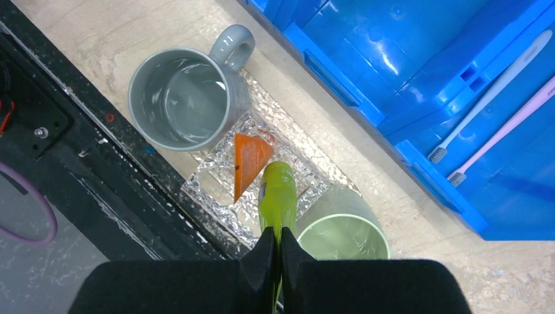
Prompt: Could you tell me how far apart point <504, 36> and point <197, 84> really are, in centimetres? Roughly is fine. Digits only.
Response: 28

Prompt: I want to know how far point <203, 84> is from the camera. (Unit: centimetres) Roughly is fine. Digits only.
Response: 32

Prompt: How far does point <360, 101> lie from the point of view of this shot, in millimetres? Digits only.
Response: 272

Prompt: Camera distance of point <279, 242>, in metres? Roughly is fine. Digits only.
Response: 0.12

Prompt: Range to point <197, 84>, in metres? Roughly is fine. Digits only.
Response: 0.32

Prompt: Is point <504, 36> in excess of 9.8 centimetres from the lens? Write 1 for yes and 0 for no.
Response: 1

